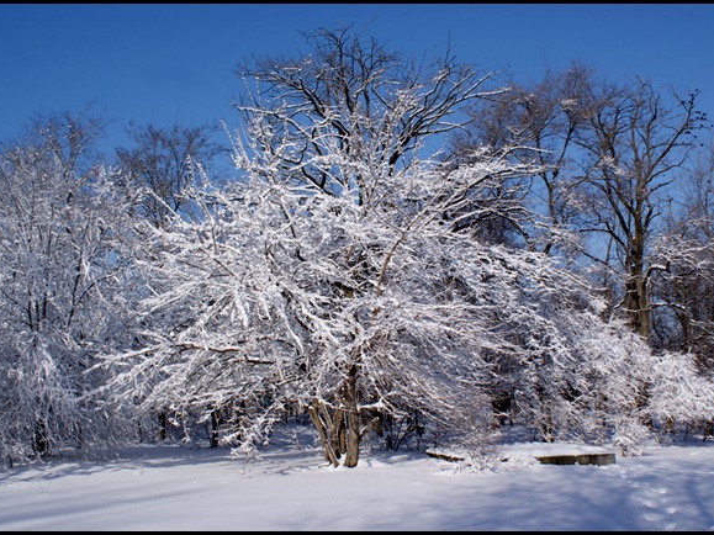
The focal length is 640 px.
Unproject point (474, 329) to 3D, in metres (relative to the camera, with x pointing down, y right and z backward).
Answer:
(0.97, 1.83, -9.99)

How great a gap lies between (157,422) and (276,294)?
22.2 ft

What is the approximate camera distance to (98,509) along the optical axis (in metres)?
7.24

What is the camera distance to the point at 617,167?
19.4 meters

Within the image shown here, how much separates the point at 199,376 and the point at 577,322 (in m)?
8.91

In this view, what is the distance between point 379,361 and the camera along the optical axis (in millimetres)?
10104

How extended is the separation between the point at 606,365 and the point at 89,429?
37.7 feet

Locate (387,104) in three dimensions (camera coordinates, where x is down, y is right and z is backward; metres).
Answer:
(-3.74, 0.71, -14.66)

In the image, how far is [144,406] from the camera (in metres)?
10.6

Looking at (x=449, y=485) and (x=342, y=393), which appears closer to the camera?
(x=449, y=485)

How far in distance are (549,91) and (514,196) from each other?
4.50m

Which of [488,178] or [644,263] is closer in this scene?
[488,178]

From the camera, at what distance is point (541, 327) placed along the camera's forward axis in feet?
46.5

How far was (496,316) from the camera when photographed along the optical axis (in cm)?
1427

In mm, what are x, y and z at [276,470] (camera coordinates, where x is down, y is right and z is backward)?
(3498, -1381, -11081)

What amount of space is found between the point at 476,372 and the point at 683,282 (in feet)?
44.5

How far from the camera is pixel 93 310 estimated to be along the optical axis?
13533mm

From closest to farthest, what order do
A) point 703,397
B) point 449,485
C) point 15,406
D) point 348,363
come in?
point 449,485, point 348,363, point 15,406, point 703,397

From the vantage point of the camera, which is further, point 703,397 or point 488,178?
point 703,397

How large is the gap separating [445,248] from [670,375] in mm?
10187

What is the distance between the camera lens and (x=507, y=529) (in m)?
5.45

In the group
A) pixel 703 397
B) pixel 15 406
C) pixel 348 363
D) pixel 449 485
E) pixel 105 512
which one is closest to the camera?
pixel 105 512

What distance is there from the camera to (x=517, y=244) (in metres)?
17.1
